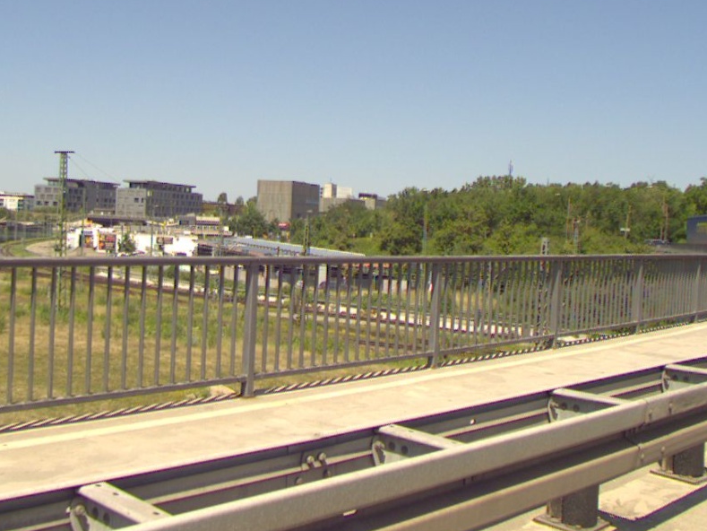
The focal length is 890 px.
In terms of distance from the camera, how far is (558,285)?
33.3ft

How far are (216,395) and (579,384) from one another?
126 feet

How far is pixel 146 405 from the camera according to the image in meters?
42.4

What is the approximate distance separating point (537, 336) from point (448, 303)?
1.74m

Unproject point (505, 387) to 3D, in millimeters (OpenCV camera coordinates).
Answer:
(1200, 947, 7513)

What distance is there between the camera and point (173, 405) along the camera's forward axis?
42821 millimetres

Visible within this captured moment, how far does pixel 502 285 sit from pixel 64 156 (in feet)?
228

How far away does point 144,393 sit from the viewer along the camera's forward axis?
45.8 m

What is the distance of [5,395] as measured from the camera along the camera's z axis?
41959 mm

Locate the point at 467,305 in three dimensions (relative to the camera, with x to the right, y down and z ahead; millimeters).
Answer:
(1044, 361, 8726)

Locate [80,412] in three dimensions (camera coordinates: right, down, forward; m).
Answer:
(-12.70, 6.59, 40.18)

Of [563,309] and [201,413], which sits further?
[201,413]

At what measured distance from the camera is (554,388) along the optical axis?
7.65m

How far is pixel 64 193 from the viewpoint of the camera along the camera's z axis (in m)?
73.3

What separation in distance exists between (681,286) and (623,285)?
197 centimetres

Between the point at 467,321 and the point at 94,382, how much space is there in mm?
42236

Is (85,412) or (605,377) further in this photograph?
(85,412)

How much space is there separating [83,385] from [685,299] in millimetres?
38917

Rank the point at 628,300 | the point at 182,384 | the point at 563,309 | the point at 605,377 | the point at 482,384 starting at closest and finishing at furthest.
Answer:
1. the point at 482,384
2. the point at 605,377
3. the point at 563,309
4. the point at 628,300
5. the point at 182,384

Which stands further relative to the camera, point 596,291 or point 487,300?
point 596,291

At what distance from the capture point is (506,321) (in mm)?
9172

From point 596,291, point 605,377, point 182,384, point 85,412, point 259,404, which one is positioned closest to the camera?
point 605,377

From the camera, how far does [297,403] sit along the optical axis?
46201 mm
